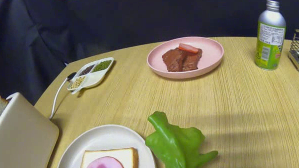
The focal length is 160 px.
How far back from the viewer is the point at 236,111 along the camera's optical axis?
0.26 metres

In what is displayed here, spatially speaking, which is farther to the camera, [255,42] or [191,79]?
[255,42]

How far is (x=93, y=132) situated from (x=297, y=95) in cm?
41.6

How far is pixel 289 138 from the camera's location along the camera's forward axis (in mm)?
176

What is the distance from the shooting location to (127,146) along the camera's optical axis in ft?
0.84

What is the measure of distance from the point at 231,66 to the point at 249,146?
235mm

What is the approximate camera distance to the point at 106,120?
357 millimetres

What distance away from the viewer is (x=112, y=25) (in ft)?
2.34

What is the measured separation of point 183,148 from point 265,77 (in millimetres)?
283

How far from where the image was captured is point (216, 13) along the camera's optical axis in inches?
20.24

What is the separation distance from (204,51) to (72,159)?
0.45 m

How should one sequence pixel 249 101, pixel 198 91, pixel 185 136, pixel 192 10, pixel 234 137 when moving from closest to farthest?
1. pixel 185 136
2. pixel 234 137
3. pixel 249 101
4. pixel 198 91
5. pixel 192 10

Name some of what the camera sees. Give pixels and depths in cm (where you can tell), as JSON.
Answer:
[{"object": "toaster", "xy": [18, 145]}, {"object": "leafy greens", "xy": [178, 150], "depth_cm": 13.8}, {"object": "bread", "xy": [130, 165], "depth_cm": 21.3}]

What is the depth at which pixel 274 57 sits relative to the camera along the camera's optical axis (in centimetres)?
27.9

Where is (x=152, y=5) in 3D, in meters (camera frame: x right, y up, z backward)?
(-0.008, 0.358, -0.577)

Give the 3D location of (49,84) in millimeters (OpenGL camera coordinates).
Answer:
(-654, 38, -925)

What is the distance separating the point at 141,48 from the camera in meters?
0.61

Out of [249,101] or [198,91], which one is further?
[198,91]
